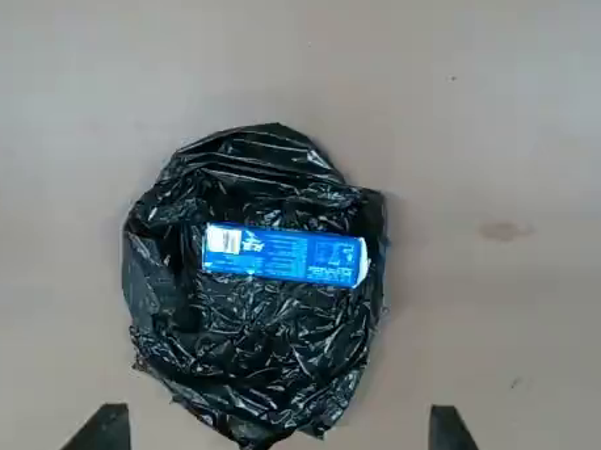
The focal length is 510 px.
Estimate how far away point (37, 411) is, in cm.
68.3
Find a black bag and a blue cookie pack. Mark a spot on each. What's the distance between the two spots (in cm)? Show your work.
Black bag: at (256, 345), depth ≈ 65.2 cm
Blue cookie pack: at (285, 255), depth ≈ 57.3 cm
Offset in the image plane ≈ 12.4 cm
Depth offset = 65.2 − 57.3 = 7.9 cm
Straight-line distance = √(offset in the image plane² + depth offset²) = √(12.4² + 7.9²) = 14.7 cm
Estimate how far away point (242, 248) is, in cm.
56.9
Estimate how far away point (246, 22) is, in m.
0.589
